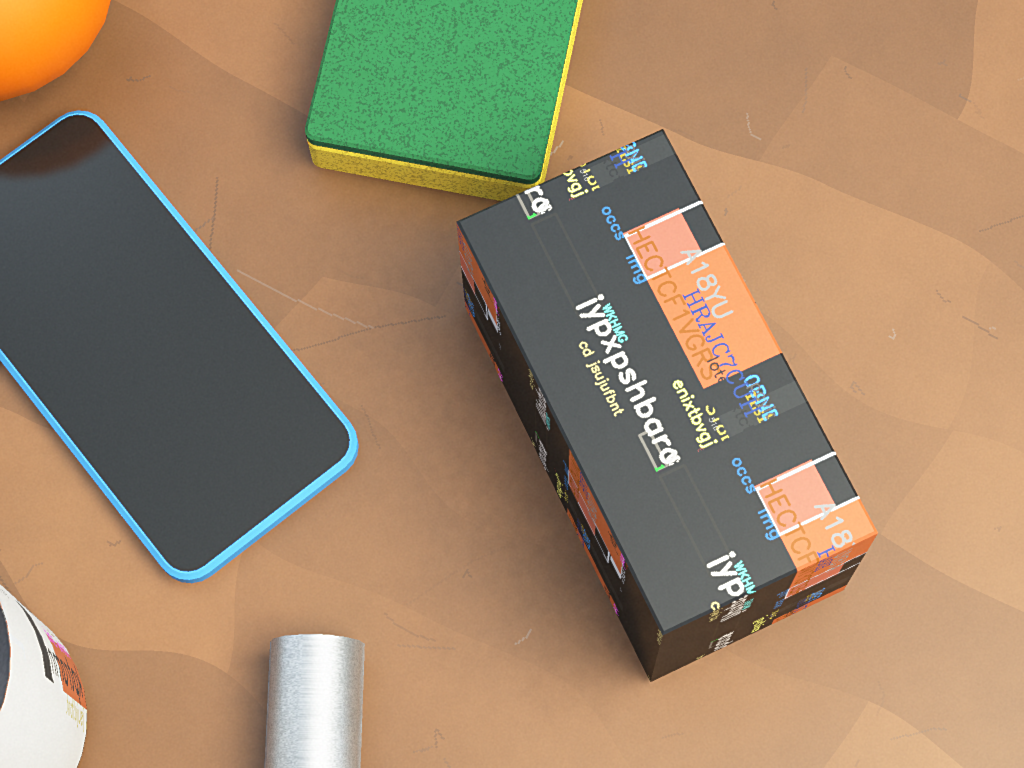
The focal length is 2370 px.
From this vantage point, how far off is pixel [487, 350] in cm? A rough figure will do. Leave out the unit.
Answer:
71
Estimate the camera's range to the box at [660, 404]. Answer in cm. A rough figure will do. Leave out the unit.
Answer:
63
Could you figure out which of pixel [662, 638] and pixel [61, 159] is farther away?
Answer:
pixel [61, 159]
How far does pixel [623, 378] lie from the point of view of this shot in cm? A rough figure will do. Leave out the unit.
Answer:
63
Estimate depth: the phone at [153, 355]. Answer in cm. A rough figure will do. Leave out the unit.
Answer:
71
